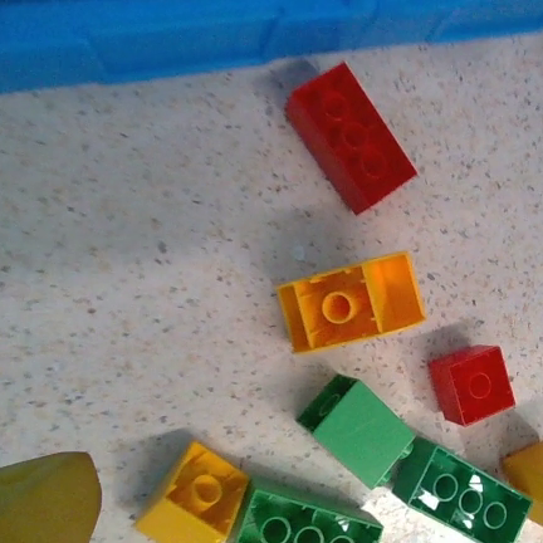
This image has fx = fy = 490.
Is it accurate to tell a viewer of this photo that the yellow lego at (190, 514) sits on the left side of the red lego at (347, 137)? yes
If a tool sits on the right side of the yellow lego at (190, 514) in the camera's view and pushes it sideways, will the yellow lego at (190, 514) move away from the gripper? yes
